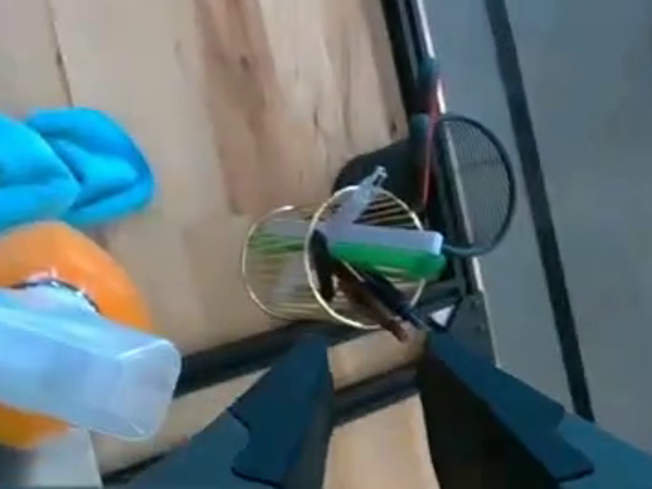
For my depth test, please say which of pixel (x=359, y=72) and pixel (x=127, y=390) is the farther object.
pixel (x=359, y=72)

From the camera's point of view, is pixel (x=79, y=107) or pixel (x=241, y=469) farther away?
pixel (x=79, y=107)

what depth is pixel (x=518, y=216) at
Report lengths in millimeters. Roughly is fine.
1602 mm

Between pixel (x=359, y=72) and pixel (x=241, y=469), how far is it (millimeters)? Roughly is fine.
426 mm

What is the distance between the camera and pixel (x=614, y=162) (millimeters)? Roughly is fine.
1792 mm

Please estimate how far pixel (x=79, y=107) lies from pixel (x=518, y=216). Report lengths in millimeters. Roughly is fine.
1415 mm

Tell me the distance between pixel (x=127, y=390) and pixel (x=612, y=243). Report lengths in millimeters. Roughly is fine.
1866 mm

